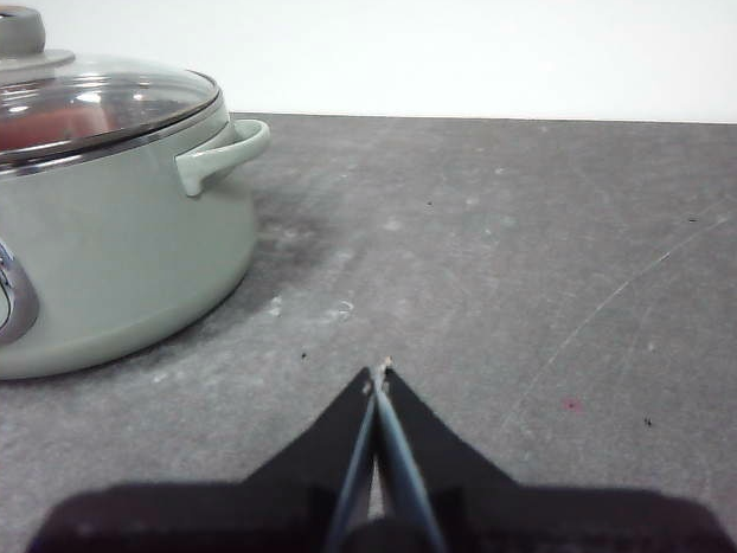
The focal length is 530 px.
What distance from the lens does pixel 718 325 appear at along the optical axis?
331 millimetres

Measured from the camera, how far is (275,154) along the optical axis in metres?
0.67

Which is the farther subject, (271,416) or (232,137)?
(232,137)

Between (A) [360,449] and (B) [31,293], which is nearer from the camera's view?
(A) [360,449]

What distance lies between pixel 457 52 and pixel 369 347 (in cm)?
52.9

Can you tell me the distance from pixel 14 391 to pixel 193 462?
5.40 inches

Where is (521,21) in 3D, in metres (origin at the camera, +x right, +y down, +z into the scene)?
(0.194, -0.322, 0.676)

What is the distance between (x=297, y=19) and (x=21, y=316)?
62.2 centimetres

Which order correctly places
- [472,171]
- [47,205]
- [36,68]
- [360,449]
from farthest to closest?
[472,171]
[36,68]
[47,205]
[360,449]

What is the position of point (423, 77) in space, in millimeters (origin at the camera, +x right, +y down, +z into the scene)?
(77, -280, 751)

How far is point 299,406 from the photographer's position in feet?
0.98

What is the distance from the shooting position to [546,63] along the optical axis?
692mm

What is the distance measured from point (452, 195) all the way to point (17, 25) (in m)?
0.37

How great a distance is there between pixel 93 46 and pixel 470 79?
0.62 metres

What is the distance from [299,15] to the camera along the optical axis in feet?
2.49

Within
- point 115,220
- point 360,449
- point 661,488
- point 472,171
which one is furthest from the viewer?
point 472,171

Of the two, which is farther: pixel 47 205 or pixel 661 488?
pixel 47 205

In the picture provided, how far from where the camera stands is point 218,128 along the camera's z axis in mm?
340

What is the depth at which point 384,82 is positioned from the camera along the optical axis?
771mm

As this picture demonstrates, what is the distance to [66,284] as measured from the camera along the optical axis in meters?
0.28

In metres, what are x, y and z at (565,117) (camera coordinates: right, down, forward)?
(0.266, -0.214, 0.719)

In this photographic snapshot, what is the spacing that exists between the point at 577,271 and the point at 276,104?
0.60 m

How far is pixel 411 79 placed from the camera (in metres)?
0.76
